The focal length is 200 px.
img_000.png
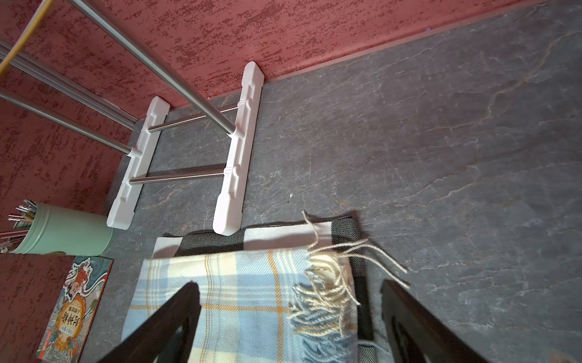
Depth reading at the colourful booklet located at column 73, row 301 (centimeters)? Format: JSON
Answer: {"result_cm": 53.7}
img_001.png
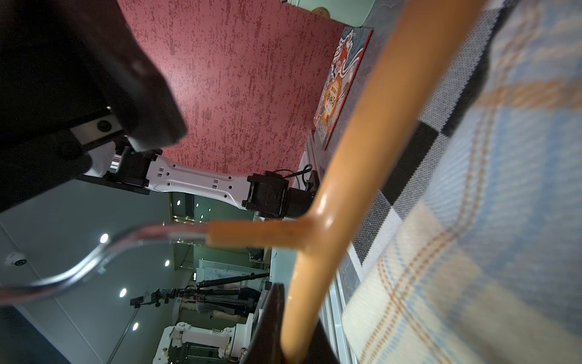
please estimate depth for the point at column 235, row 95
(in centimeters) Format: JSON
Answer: {"result_cm": 63.5}
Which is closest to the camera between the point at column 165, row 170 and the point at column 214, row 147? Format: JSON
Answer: {"result": "point at column 165, row 170"}
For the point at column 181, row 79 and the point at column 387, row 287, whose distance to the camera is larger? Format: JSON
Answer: {"result": "point at column 181, row 79"}
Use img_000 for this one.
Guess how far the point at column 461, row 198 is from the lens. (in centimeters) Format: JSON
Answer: {"result_cm": 27.6}
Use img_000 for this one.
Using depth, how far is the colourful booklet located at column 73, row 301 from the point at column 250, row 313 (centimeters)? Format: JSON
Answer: {"result_cm": 55.8}
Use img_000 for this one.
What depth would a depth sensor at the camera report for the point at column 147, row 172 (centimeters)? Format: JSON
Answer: {"result_cm": 60.7}
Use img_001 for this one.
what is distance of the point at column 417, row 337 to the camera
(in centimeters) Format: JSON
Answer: {"result_cm": 8.7}
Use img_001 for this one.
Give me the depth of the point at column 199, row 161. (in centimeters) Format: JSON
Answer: {"result_cm": 76.6}
